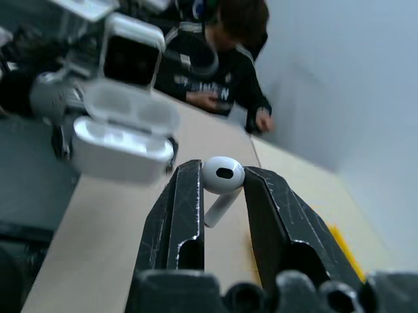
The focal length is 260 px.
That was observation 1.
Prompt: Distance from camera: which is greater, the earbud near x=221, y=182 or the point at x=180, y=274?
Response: The earbud near x=221, y=182

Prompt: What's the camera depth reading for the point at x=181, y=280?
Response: ~4.7 centimetres

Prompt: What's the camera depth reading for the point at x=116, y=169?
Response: ~13.6 centimetres

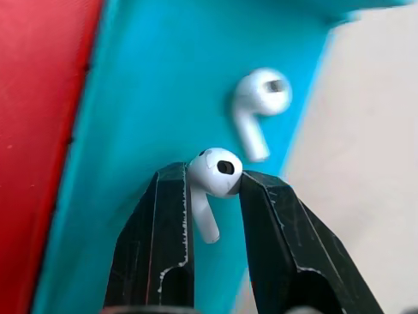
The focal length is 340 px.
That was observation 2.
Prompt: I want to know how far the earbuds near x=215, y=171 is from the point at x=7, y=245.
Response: ~6.4 centimetres

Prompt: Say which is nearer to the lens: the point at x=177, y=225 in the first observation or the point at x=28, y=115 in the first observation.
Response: The point at x=177, y=225 in the first observation

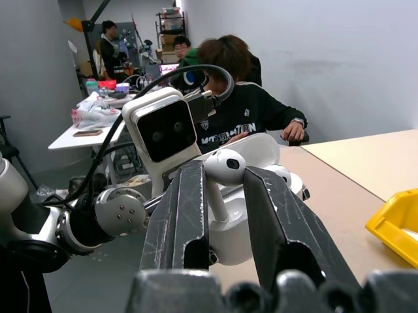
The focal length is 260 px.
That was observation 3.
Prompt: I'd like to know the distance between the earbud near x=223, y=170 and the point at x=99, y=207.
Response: ~22.1 centimetres

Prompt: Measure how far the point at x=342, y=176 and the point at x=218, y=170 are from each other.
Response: ~54.3 centimetres

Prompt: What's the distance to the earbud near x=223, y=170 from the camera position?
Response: ~9.7 centimetres

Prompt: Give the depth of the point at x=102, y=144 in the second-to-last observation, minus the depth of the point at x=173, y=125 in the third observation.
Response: -9.6 centimetres

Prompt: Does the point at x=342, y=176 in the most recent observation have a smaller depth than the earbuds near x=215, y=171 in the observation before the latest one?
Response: No

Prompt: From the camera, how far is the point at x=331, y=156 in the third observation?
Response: ~65.7 centimetres

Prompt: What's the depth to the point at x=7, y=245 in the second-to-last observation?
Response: ~9.3 centimetres

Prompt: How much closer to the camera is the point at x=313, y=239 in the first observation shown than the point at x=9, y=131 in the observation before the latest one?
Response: 2.8 centimetres

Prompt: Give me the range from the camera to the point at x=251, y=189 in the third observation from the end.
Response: ~8.9 centimetres

